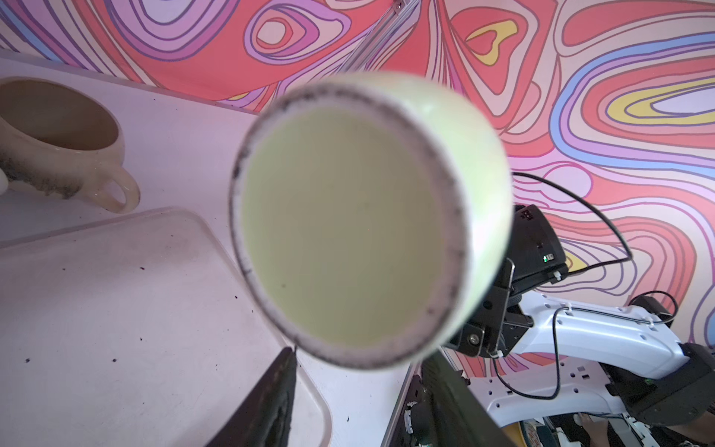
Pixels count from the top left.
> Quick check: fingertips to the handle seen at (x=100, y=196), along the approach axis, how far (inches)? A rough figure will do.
Close to 8 inches.
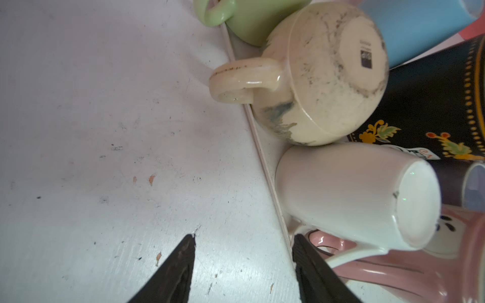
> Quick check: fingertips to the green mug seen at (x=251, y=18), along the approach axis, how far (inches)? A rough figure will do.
Close to 5 inches.
